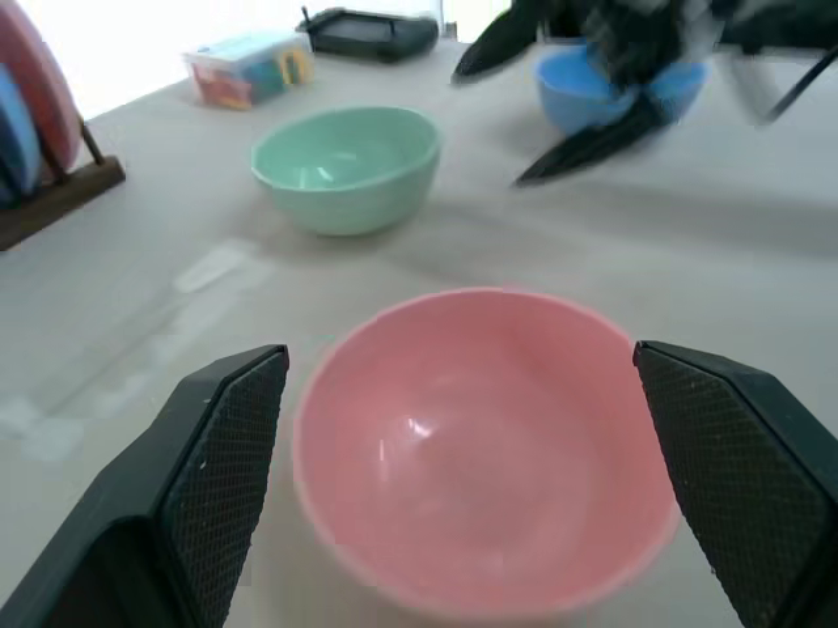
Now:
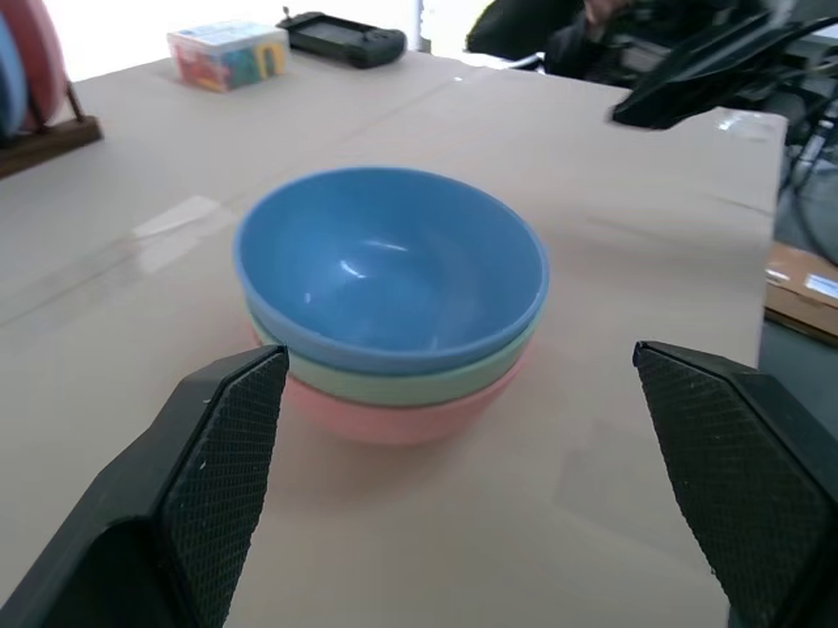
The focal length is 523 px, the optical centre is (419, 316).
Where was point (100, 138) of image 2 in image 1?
[122, 179]
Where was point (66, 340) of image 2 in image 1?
[98, 441]
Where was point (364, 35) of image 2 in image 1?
[391, 28]
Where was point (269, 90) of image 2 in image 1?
[295, 101]
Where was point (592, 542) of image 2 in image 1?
out of view
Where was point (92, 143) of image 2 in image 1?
[114, 186]
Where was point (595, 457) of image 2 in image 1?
hidden
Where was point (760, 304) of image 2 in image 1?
out of view
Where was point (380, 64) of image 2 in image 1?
[409, 57]
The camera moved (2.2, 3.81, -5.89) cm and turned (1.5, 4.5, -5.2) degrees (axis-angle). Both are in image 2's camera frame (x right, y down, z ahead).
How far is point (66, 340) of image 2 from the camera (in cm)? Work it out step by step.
Same point in image 1: (98, 441)
Lens distortion: small
With the camera's turn undone = (98, 441) rotated by (-1.5, -4.5, 5.2) degrees = (25, 429)
Shift in y = 429 - 340 = 89 px
Pixels from centre = 429 - 316 = 113 px
Depth = (focal length · move down - pixels from centre · move ahead) / shift = (523 · 3.81 - 113 · (-5.89)) / 89 = (1992.63 - (-665.57)) / 89 = 2658.2 / 89 = 29.9 cm
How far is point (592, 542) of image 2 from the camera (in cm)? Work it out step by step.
Same point in image 1: out of view, so can't triangulate
Estimated depth ≈ 21.0 cm
